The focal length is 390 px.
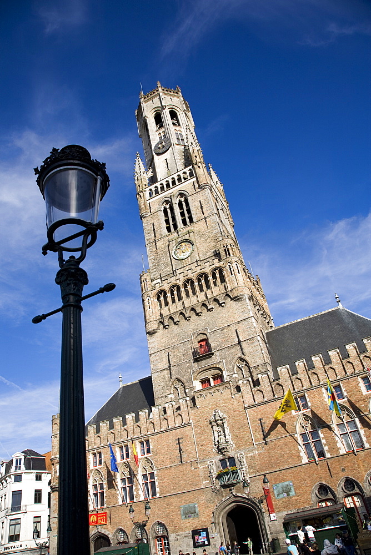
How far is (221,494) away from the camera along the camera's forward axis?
942 inches

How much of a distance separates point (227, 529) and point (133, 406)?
1259 centimetres

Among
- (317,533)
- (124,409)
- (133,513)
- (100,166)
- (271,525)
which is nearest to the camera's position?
(100,166)

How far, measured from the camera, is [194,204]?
37844 millimetres

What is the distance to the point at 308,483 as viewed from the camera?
22141mm

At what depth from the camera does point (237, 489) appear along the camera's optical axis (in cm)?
2369

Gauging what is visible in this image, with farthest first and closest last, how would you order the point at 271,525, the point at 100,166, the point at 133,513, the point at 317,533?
1. the point at 133,513
2. the point at 271,525
3. the point at 317,533
4. the point at 100,166

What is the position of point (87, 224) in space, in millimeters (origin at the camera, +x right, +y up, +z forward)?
(-1184, 640, 4707)

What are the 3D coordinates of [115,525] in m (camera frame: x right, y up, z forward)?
(-4.73, -16.75, 26.27)

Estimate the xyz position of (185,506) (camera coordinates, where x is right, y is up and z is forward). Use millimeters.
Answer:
(17, -14408, 24516)

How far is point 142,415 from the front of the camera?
2902 cm

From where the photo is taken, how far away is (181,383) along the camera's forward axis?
96.2ft

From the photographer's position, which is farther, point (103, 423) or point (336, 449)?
point (103, 423)

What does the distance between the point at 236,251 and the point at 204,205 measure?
20.6ft

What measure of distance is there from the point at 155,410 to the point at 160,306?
893cm

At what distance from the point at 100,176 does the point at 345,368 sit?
22972mm

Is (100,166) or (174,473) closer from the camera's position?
(100,166)

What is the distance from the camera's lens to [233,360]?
2820cm

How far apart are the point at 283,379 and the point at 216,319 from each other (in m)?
7.21

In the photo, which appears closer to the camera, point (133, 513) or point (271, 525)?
point (271, 525)

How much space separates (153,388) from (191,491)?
26.4 ft

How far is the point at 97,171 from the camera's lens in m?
5.09

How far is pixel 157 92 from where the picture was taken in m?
52.3
